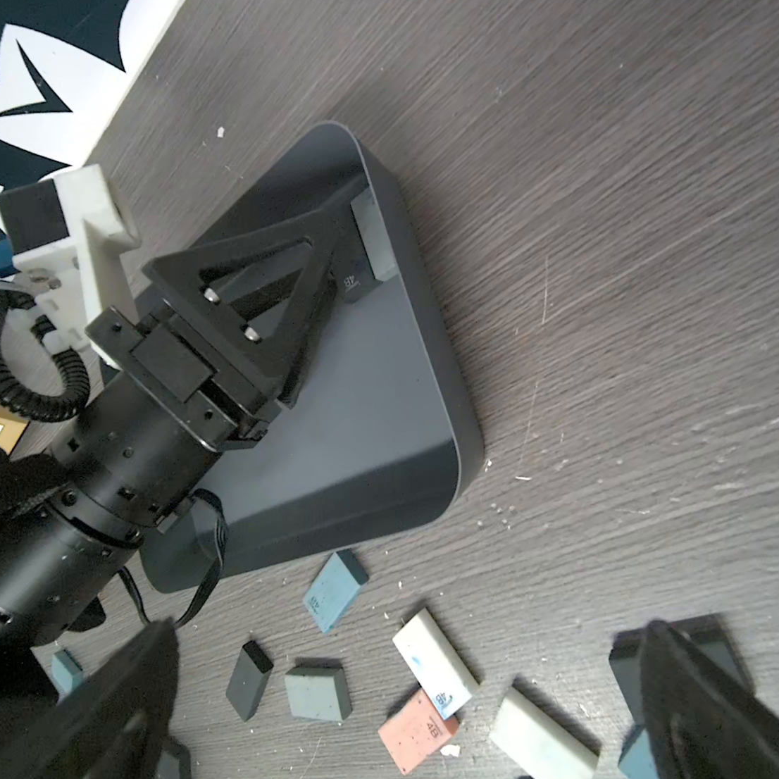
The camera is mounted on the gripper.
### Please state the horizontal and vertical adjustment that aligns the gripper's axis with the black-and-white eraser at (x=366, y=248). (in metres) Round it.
The gripper should go 0.03 metres left and 0.03 metres up.

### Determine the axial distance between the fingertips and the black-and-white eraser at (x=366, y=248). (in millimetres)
197 millimetres more.

